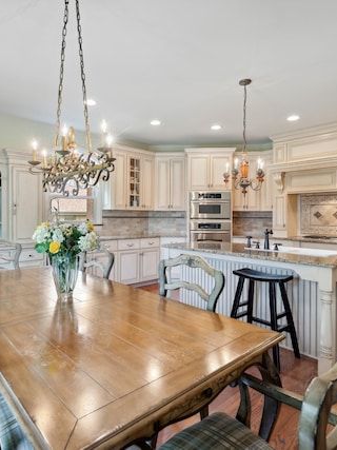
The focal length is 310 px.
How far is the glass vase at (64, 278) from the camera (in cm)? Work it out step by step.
Edge pixels: (64, 255), (66, 301)
Actual size ≈ 27.9 cm
Size in the image = sqrt((66 - 64)^2 + (301 - 255)^2) = 46 px
Depth = focal length * actual size / size in the image = 310 * 27.9 / 46 = 188.0 cm
